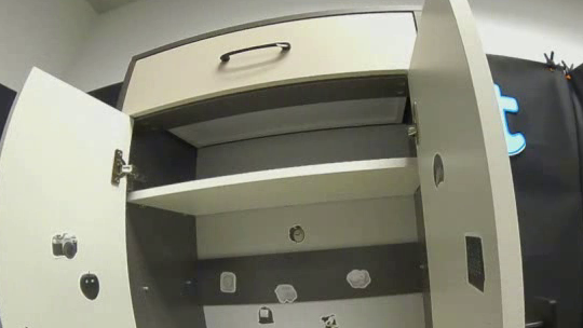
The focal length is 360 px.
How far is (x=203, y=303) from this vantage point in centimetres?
71.9

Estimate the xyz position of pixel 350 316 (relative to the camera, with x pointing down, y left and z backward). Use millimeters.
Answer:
(366, -115, -660)

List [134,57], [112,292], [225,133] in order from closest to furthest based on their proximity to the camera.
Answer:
1. [112,292]
2. [134,57]
3. [225,133]

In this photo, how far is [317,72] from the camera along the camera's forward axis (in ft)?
1.638

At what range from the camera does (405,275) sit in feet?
2.186

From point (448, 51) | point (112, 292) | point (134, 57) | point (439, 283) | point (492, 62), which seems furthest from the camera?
point (492, 62)

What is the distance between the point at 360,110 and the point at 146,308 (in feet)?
1.789

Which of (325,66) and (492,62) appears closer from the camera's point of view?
(325,66)

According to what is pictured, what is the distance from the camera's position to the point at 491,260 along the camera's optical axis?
17.3 cm

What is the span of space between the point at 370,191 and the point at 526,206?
21.33 inches

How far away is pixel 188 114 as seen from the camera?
1.893ft

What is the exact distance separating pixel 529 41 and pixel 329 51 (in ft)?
3.363

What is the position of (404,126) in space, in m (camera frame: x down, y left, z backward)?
(-0.101, -0.246, -0.747)

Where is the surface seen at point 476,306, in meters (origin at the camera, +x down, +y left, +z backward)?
(0.112, -0.128, -0.197)

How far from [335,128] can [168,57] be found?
1.313 ft

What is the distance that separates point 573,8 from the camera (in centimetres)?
109.4

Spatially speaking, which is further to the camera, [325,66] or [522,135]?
[522,135]

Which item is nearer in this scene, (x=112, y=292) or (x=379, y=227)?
(x=112, y=292)

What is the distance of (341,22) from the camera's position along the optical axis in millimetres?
536

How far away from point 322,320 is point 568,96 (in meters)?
1.130

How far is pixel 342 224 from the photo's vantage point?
724 millimetres

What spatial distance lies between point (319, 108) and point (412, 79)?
0.212 metres

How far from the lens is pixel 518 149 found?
0.858 metres
